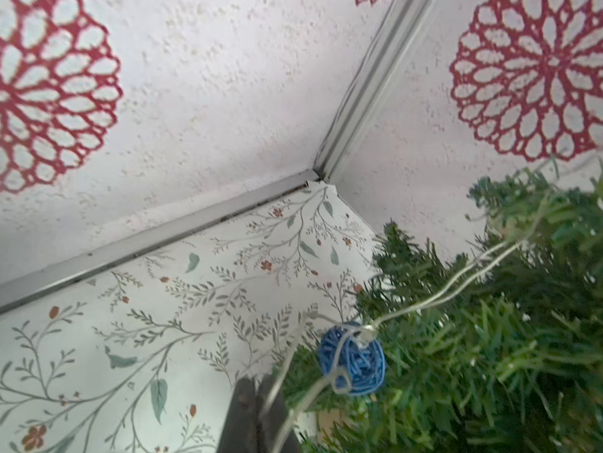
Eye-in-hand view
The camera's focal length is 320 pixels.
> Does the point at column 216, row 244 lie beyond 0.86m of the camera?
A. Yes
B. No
B
